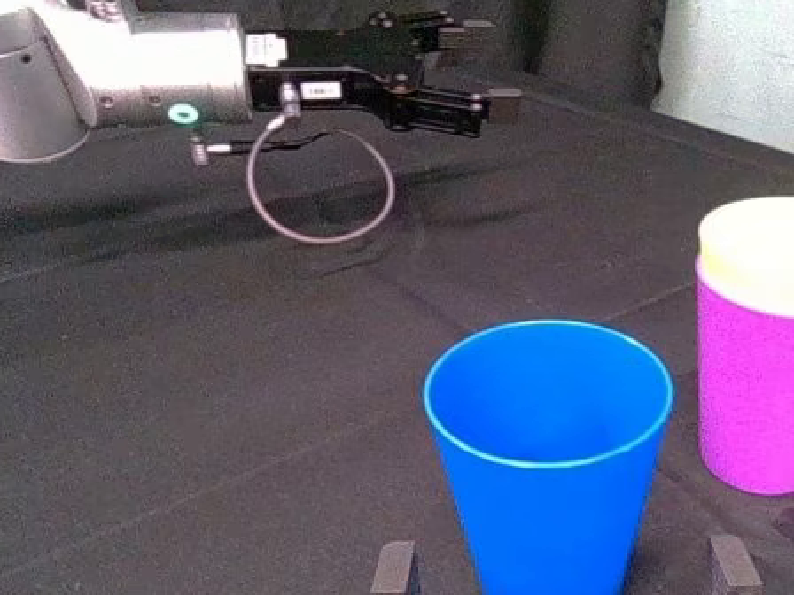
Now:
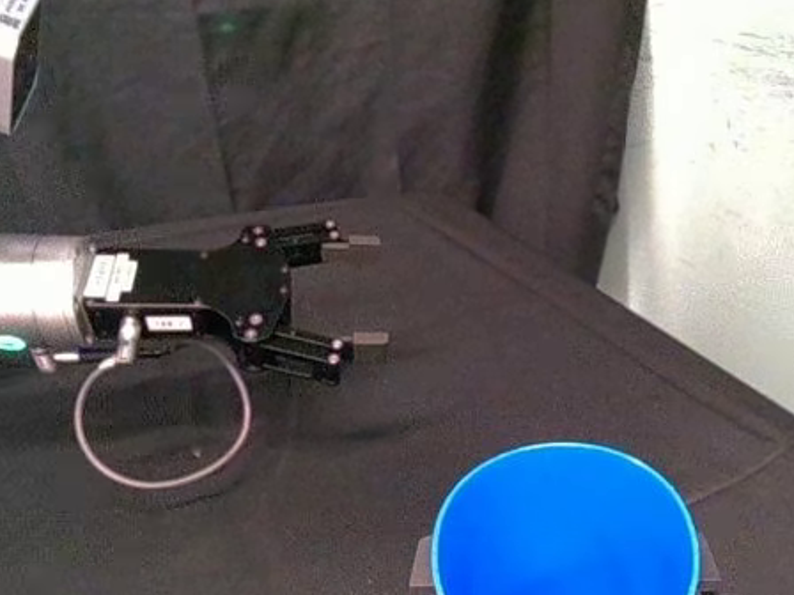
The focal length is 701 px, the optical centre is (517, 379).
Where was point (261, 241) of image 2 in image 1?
[387, 23]
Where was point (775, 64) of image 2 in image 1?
out of view
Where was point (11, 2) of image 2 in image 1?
out of view
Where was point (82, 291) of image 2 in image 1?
[245, 59]
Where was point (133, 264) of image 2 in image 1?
[282, 41]
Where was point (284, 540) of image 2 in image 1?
[439, 285]
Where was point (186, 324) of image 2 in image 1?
[336, 92]
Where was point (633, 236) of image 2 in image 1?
[675, 101]
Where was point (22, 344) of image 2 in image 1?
[195, 114]
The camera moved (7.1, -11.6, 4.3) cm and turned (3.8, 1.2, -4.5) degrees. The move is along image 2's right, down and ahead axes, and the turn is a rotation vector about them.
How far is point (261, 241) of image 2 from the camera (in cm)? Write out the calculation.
Match in image 1: (387, 23)
Lens distortion: small
Corrected for the turn = (387, 23) rotated by (-3.8, -1.2, 4.5) degrees = (402, 69)
Disparity in y = 69 - 241 = -172 px
Pixels from centre = 69 - 379 = -310 px
Depth = (focal length · move down - pixels from centre · move ahead) / disparity = (701 · (-11.6) - (-310) · 4.3) / (-172) = (-8131.6 - (-1333)) / (-172) = -6798.6 / (-172) = 39.5 cm
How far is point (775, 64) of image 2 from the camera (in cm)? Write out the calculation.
Match in image 1: out of view, so can't triangulate
Estimated depth ≈ 73.7 cm
